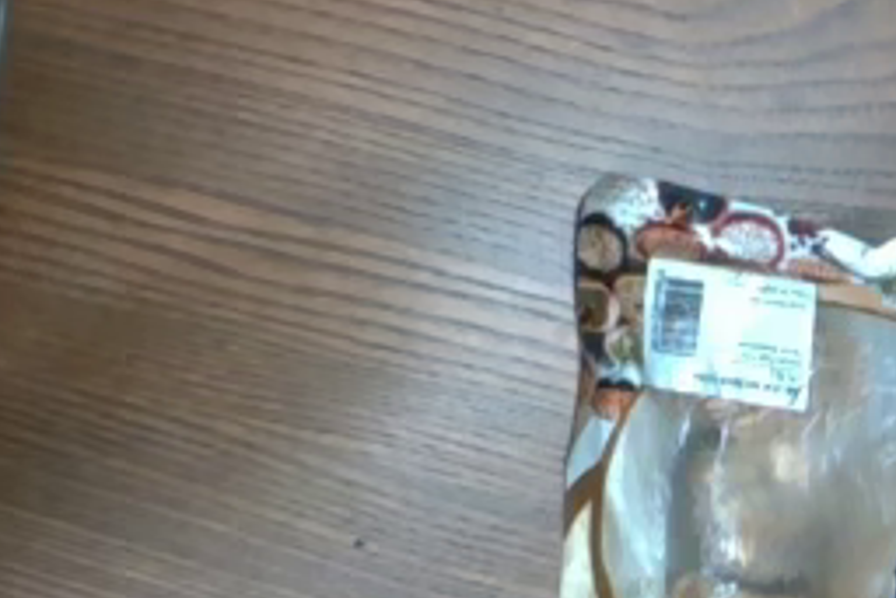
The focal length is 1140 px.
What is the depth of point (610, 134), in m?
0.379
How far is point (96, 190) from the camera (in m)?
0.375
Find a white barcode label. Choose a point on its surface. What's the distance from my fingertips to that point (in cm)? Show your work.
Where the fingertips would meet: at (344, 539), depth ≈ 9.5 cm
White barcode label: at (726, 319), depth ≈ 34.0 cm
Ahead = object depth - fingertip depth = 34.0 - 9.5 = 24.5 cm
Right of the fingertips ≈ 11.2 cm
Down from the fingertips ≈ 2.1 cm
Distance = sqrt(ahead^2 + right^2 + down^2) = sqrt(24.5^2 + 11.2^2 + 2.1^2) = 27.0 cm
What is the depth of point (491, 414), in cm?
37.1
